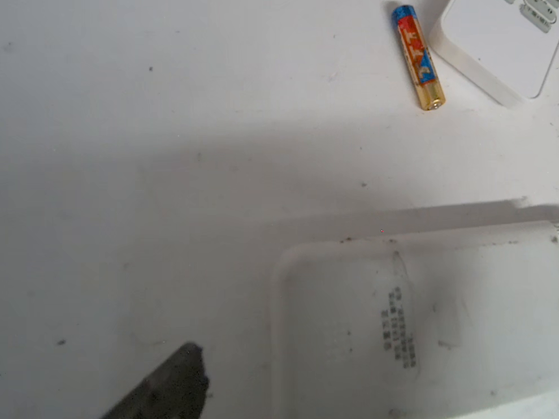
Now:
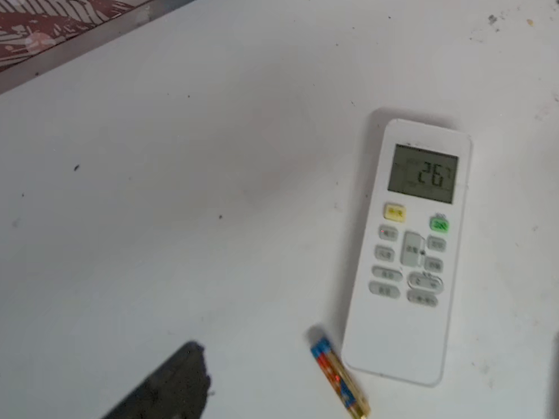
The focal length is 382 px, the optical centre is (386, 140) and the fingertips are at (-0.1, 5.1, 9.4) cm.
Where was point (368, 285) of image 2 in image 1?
out of view
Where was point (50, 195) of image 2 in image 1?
out of view
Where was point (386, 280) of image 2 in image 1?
out of view
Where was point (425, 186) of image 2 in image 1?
out of view
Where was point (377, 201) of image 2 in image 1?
out of view
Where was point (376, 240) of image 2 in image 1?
out of view
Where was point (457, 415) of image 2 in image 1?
[526, 159]
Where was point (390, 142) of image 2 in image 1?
out of view
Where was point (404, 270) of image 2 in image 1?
out of view
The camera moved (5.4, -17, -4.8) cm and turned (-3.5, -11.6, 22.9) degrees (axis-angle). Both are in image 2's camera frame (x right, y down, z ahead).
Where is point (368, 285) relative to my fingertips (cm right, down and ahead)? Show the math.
Same point in image 1: out of view, so can't triangulate
Estimated depth ≈ 20.5 cm
Right of the camera ≈ -1.0 cm
Down from the camera ≈ 7.3 cm
Offset = (right, down, depth) - fingertips = (-1.0, 7.3, 20.5) - (-0.1, 5.1, 9.4) = (-0.9, 2.2, 11.1) cm
Between the fingers? no
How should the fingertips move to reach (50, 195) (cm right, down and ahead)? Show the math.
Same point in image 1: out of view, so can't triangulate
Estimated depth ≈ 23.1 cm
Right of the camera ≈ -20.4 cm
Down from the camera ≈ 3.1 cm
Offset = (right, down, depth) - fingertips = (-20.4, 3.1, 23.1) - (-0.1, 5.1, 9.4) = (-20.3, -2.0, 13.7) cm
Between the fingers? no
